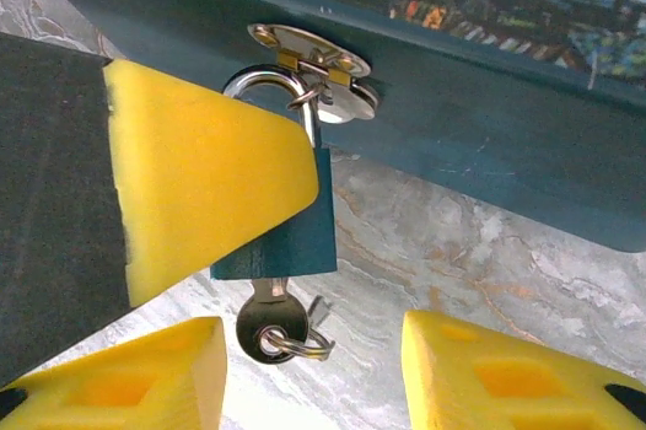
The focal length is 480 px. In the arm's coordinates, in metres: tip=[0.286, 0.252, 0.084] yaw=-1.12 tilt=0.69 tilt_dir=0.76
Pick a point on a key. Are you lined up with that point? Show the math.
Key: at (268, 321)
Spot straight below the gripper: (363, 301)
Error right in the image ~ -0.006 m
Error up in the image ~ 0.004 m
Image right, in the arm's axes = (cos(yaw), sin(yaw)) = (cos(-1.12), sin(-1.12)) = (0.436, -0.900)
Image up, in the arm's axes = (-sin(yaw), cos(yaw)) = (0.900, 0.436)
Move = error right * image right + error up * image up = -0.006 * (0.436, -0.900) + 0.004 * (0.900, 0.436) = (0.001, 0.007) m
Target = tip + move = (0.286, 0.252) + (0.001, 0.007) = (0.287, 0.259) m
Distance to move = sqrt(0.001**2 + 0.007**2) = 0.007 m
Lined up (within 0.02 m)? 0.007 < 0.02, so yes
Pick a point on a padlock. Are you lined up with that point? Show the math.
Padlock: at (289, 235)
Spot straight below the gripper: (363, 301)
Error right in the image ~ -0.003 m
Error up in the image ~ 0.019 m
Image right, in the arm's axes = (cos(yaw), sin(yaw)) = (cos(-1.12), sin(-1.12)) = (0.436, -0.900)
Image up, in the arm's axes = (-sin(yaw), cos(yaw)) = (0.900, 0.436)
Move = error right * image right + error up * image up = -0.003 * (0.436, -0.900) + 0.019 * (0.900, 0.436) = (0.016, 0.011) m
Target = tip + move = (0.286, 0.252) + (0.016, 0.011) = (0.302, 0.263) m
Distance to move = sqrt(0.016**2 + 0.011**2) = 0.019 m
Lined up (within 0.02 m)? 0.019 < 0.02, so yes
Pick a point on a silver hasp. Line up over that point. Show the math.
Silver hasp: at (312, 78)
Spot straight below the gripper: (363, 301)
Error right in the image ~ 0.001 m
Error up in the image ~ 0.051 m
Image right, in the arm's axes = (cos(yaw), sin(yaw)) = (cos(-1.12), sin(-1.12)) = (0.436, -0.900)
Image up, in the arm's axes = (-sin(yaw), cos(yaw)) = (0.900, 0.436)
Move = error right * image right + error up * image up = 0.001 * (0.436, -0.900) + 0.051 * (0.900, 0.436) = (0.046, 0.021) m
Target = tip + move = (0.286, 0.252) + (0.046, 0.021) = (0.332, 0.273) m
Distance to move = sqrt(0.046**2 + 0.021**2) = 0.051 m
Lined up before the move (within 0.02 m)? 0.051 >= 0.02, so no
